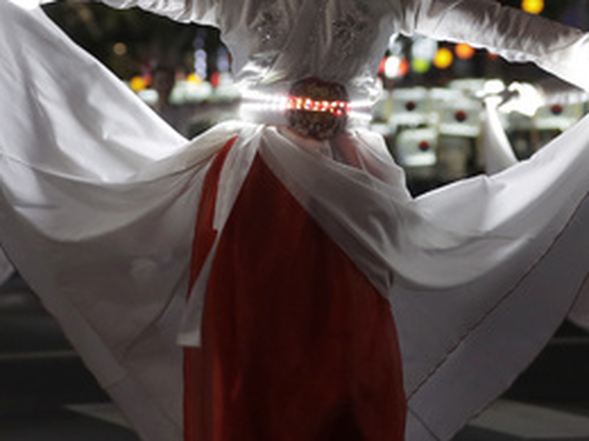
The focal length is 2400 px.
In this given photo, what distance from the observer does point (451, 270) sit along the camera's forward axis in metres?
7.34

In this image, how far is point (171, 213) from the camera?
23.3 ft

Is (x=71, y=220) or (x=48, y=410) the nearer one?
(x=71, y=220)

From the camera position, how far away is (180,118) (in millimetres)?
17292

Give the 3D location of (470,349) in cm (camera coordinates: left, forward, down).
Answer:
(-55, 753, 40)

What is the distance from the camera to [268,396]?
6634 millimetres

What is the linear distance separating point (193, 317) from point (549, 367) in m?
8.19

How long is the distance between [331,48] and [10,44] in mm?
1011

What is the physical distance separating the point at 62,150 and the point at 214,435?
1119 mm

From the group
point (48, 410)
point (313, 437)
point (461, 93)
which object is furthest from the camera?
point (461, 93)

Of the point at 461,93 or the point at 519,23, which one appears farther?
the point at 461,93

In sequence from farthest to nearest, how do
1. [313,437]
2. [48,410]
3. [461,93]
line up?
1. [461,93]
2. [48,410]
3. [313,437]

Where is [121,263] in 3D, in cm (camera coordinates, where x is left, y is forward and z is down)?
(52, 713, 13)

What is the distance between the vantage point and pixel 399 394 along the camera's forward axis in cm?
680

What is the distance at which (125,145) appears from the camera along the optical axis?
7397mm

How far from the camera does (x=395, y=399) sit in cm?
677

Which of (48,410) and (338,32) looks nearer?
(338,32)

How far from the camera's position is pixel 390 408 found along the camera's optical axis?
266 inches

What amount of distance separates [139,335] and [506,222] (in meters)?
1.27

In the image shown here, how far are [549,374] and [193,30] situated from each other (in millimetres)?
57132

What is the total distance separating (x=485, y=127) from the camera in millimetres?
13455

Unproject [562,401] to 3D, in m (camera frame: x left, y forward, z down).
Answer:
(-1.42, 12.70, 0.96)

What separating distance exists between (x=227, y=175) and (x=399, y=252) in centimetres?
58
